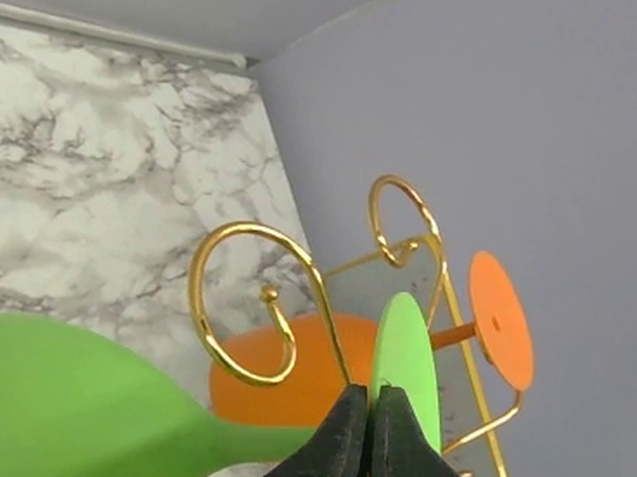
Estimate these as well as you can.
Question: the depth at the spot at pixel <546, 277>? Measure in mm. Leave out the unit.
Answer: 739

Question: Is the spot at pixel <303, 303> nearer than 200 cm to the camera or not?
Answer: yes

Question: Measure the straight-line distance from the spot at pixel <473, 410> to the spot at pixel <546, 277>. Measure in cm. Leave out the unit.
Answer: 24.6

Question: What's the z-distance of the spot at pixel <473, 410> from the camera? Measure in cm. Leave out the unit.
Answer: 55.4

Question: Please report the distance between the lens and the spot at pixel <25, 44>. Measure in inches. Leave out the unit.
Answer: 23.9

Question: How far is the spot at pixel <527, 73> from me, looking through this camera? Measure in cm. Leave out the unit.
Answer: 73.5

